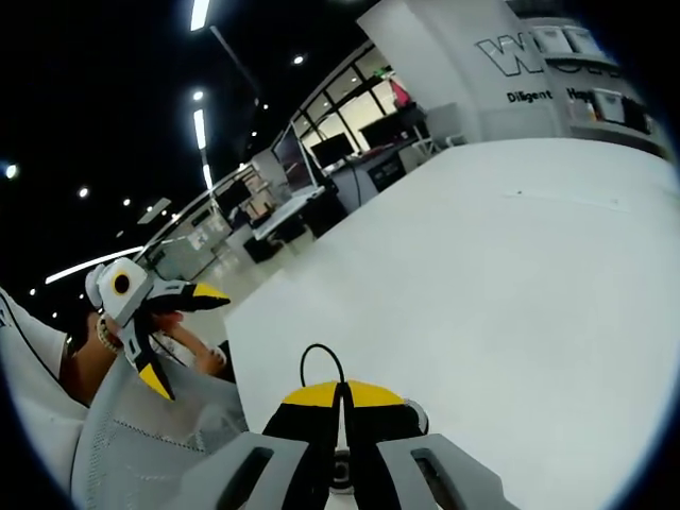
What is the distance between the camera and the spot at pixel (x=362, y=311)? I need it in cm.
Around 30.2 centimeters.
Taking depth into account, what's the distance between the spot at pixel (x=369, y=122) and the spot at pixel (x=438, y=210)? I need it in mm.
Around 3255 millimeters.
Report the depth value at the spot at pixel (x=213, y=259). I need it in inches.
Around 174.1 inches.
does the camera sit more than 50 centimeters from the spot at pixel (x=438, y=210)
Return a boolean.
False
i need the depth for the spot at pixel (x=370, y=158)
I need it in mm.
Around 1929 millimeters.
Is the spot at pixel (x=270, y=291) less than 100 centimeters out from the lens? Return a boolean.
True
